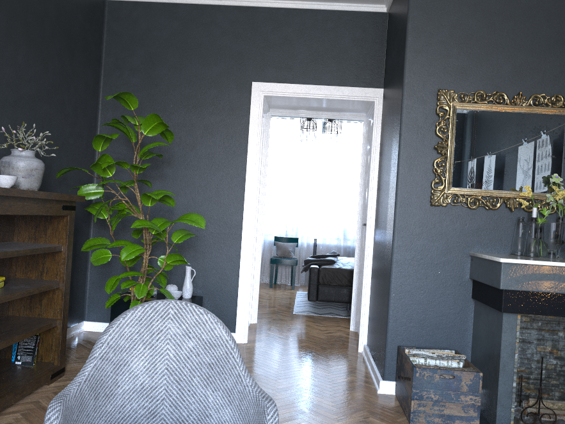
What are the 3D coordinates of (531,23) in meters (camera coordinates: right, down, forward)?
(1.64, -1.24, 3.76)

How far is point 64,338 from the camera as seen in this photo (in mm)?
3619

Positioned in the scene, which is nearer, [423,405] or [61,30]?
[423,405]

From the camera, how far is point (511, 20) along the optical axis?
3.77 m

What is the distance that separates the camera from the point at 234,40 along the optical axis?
4999 mm

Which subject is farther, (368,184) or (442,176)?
(368,184)

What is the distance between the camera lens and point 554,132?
372 cm

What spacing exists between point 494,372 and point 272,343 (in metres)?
2.18

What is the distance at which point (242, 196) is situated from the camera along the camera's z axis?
196 inches

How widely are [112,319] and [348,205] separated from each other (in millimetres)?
5617

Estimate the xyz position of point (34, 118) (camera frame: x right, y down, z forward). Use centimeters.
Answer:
(-171, -65, 390)

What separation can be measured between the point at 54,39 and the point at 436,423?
11.9 ft

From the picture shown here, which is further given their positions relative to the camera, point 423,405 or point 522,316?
point 522,316

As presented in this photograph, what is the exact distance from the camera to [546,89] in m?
3.75

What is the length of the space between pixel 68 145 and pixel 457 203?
297 cm

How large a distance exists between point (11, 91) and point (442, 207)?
288cm

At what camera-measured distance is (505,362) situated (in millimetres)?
3196

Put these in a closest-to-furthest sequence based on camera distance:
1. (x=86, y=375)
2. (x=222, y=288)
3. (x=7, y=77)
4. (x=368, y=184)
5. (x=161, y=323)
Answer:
1. (x=86, y=375)
2. (x=161, y=323)
3. (x=7, y=77)
4. (x=222, y=288)
5. (x=368, y=184)

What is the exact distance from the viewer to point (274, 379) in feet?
12.8

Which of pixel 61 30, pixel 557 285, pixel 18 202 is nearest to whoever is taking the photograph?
pixel 18 202

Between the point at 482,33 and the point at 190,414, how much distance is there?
312 cm

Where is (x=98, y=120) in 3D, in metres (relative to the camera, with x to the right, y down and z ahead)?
(-1.64, -0.82, 5.04)

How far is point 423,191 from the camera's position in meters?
3.78
